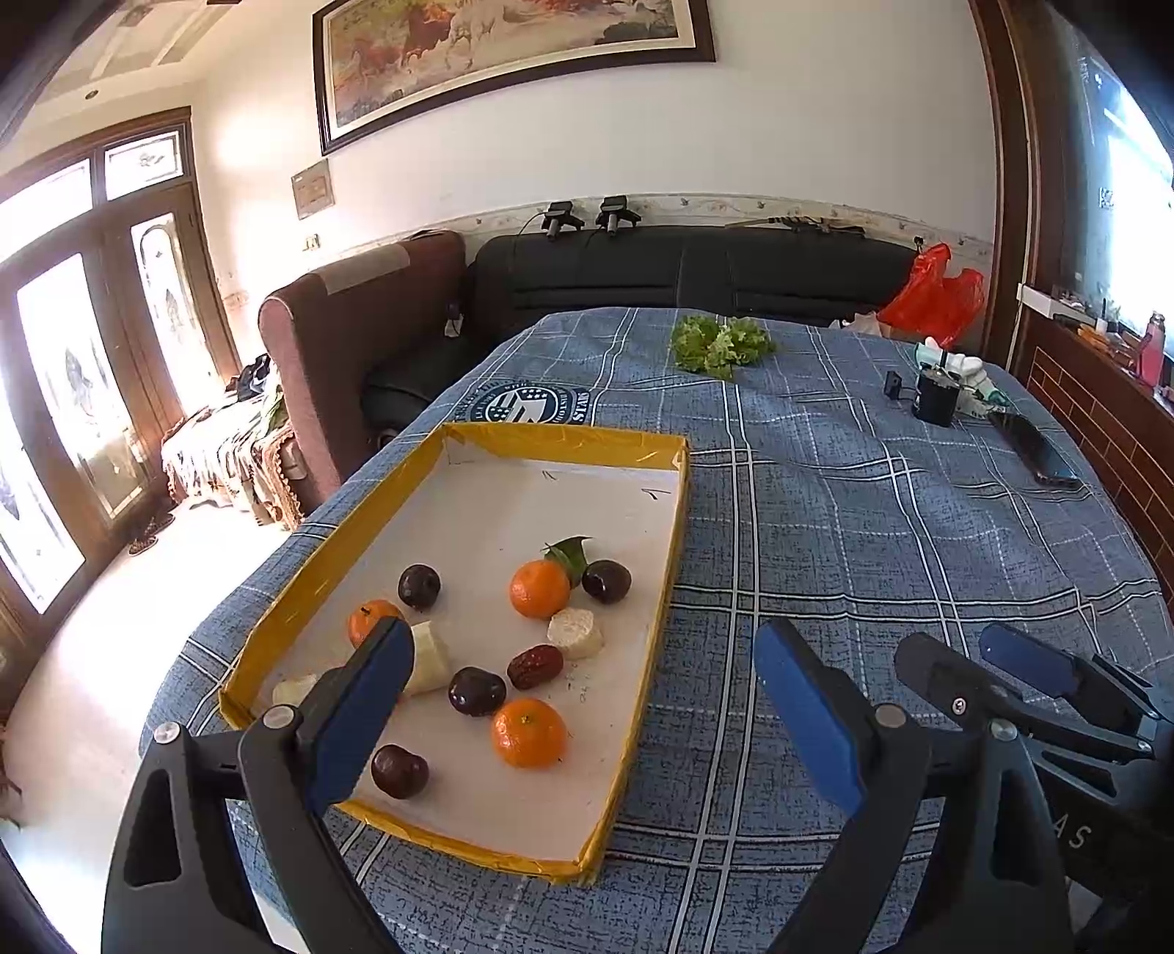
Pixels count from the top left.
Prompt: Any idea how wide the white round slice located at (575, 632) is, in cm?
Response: roughly 2.9cm

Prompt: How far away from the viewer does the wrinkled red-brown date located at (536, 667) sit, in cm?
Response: roughly 22.4cm

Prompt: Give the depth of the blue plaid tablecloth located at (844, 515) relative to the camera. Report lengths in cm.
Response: roughly 31.3cm

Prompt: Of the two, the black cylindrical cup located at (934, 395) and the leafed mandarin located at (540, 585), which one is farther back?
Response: the black cylindrical cup

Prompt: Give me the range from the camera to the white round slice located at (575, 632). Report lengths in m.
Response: roughly 0.240m

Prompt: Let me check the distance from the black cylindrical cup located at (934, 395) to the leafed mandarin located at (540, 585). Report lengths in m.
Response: roughly 0.477m

